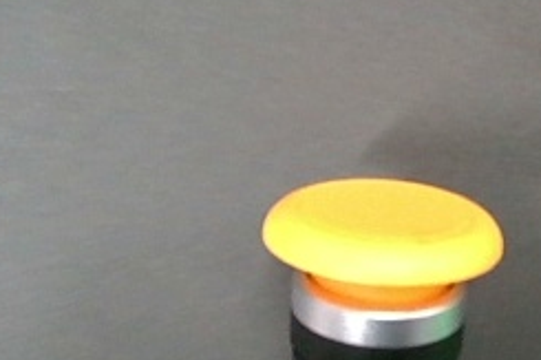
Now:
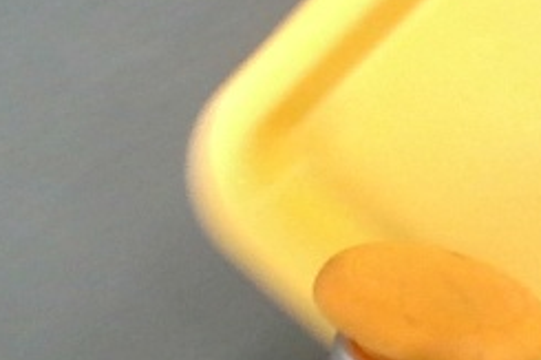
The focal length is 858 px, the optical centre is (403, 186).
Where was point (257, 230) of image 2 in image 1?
out of view
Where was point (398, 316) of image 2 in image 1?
moved
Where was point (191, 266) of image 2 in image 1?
out of view
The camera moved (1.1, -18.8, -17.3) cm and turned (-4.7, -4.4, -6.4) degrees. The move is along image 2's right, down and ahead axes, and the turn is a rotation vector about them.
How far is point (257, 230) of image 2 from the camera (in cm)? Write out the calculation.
Match in image 1: out of view, so can't triangulate
Estimated depth: about 26.0 cm
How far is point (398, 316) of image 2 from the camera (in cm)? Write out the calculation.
Match in image 1: it moved, so can't triangulate
Estimated depth: about 13.0 cm
